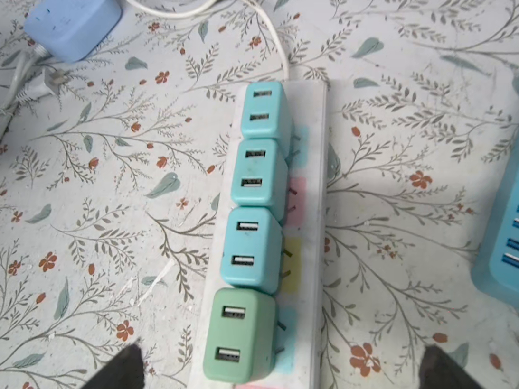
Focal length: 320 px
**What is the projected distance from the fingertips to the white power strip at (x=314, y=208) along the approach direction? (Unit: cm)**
12.8 centimeters

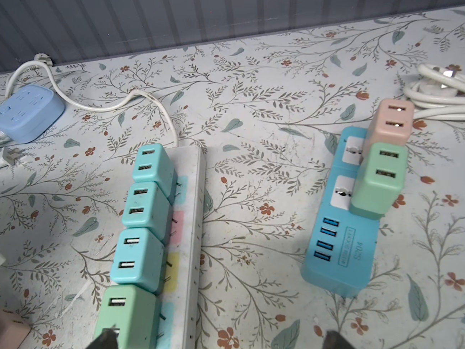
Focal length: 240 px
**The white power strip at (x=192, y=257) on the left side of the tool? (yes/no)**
yes

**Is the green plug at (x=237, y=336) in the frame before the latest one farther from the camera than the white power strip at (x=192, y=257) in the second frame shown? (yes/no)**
no

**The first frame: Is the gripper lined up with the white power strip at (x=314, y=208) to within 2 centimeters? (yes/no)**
no

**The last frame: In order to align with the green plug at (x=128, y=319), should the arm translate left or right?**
left

